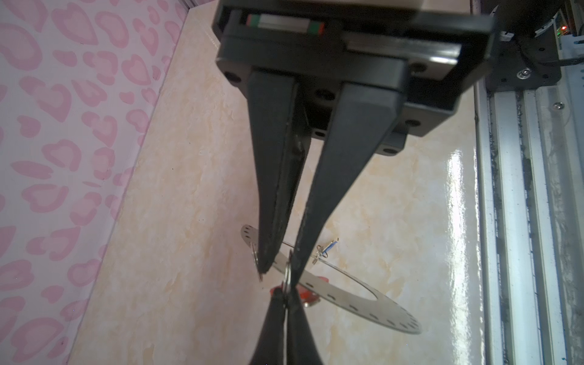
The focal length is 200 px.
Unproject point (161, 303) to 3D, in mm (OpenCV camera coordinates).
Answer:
(-236, 218, 395)

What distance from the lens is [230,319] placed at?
33.7 centimetres

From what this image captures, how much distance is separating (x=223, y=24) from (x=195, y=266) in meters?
0.397

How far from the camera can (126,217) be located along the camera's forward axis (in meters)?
0.498

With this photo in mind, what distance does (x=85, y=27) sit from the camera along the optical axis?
1.505 ft

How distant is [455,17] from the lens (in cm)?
6.3

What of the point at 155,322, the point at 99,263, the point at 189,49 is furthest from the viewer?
the point at 189,49

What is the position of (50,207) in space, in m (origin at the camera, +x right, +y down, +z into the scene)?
(-0.488, 0.049, 0.426)

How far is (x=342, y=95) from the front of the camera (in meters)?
0.069

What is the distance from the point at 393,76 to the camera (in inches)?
2.57

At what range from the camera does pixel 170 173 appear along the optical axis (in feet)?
1.584

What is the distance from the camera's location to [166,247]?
0.428m

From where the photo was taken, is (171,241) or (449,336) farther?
(171,241)

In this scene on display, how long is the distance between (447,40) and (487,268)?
29.5 centimetres

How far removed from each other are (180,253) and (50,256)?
0.287m

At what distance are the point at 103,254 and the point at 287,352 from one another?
0.644m

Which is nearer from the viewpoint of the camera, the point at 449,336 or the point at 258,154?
the point at 258,154

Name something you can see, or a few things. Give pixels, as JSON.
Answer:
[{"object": "blue-tagged key", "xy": [324, 251]}]
